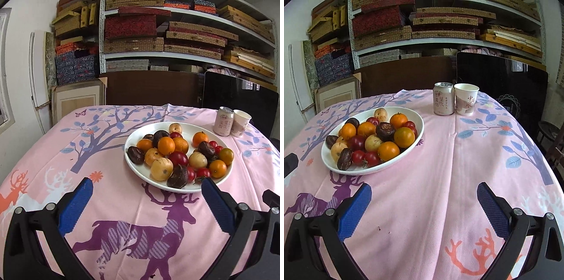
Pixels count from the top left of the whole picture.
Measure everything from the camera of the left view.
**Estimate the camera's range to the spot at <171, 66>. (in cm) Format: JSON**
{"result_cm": 111}

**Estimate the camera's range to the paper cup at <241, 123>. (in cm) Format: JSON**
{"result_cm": 34}

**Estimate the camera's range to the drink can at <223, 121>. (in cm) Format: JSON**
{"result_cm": 36}

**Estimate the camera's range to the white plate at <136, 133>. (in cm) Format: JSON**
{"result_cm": 35}

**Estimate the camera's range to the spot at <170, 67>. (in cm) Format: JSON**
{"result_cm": 112}

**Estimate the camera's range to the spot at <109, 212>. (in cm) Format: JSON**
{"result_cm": 19}

